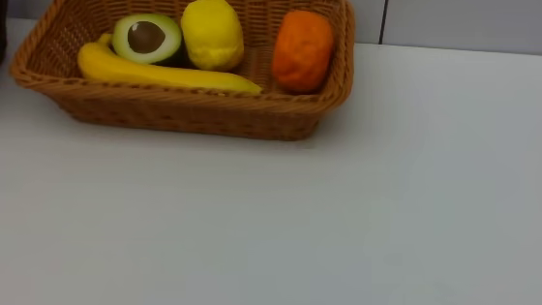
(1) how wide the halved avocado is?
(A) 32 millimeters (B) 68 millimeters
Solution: (B)
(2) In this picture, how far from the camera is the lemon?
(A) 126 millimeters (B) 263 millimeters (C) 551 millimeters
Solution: (C)
